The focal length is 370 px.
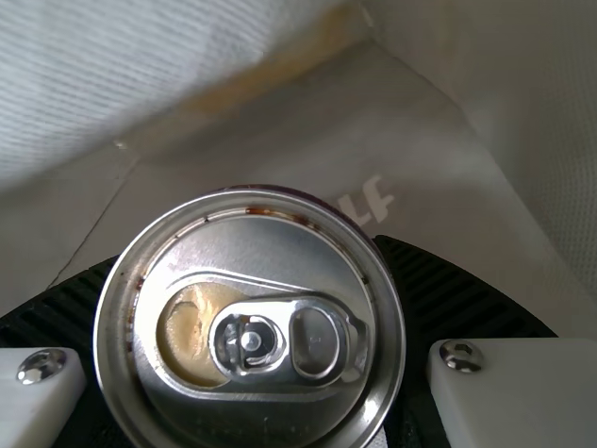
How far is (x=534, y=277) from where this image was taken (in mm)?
207

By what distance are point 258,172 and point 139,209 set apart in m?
0.136

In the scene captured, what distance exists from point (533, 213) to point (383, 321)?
19.9 centimetres

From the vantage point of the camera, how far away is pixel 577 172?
227 millimetres

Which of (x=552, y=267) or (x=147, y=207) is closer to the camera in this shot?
(x=552, y=267)

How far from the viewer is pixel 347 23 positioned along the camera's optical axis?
0.365 meters

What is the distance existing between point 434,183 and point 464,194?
0.023 metres

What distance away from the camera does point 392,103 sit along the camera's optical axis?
31.9cm

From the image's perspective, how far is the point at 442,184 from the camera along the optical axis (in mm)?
261

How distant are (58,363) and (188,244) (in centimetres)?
3.1

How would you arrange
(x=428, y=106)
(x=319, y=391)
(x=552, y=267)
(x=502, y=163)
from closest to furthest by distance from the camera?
(x=319, y=391) < (x=552, y=267) < (x=502, y=163) < (x=428, y=106)

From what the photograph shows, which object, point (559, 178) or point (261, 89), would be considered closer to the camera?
point (559, 178)

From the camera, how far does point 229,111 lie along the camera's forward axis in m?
0.405

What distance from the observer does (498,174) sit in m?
0.248

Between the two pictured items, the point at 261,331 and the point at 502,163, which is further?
the point at 502,163

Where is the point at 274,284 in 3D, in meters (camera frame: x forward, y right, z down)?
(0.076, -0.005, 0.012)

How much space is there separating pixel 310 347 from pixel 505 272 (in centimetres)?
18.6

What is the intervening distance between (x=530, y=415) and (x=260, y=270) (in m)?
0.052

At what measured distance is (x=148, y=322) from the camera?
76 mm

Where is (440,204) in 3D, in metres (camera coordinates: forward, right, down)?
(0.254, 0.098, -0.014)

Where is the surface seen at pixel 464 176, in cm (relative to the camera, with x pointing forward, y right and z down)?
(25.7, 11.6, -3.3)

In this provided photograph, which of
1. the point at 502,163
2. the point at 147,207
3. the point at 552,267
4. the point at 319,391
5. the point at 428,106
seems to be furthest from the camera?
the point at 147,207

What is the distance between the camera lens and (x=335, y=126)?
33.2cm
